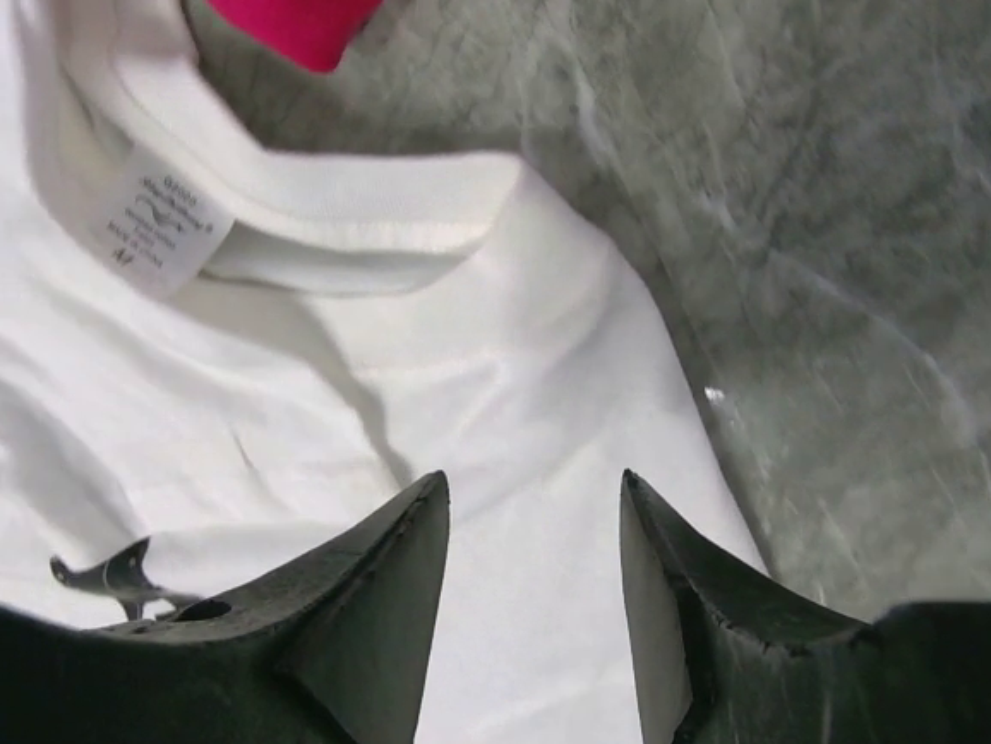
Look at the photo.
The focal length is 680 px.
> gap between jaw tips and the white t-shirt seen at column 402, row 318?
1. 16.7 cm 2. 10.5 cm 3. 4.1 cm 4. 6.6 cm
4. 6.6 cm
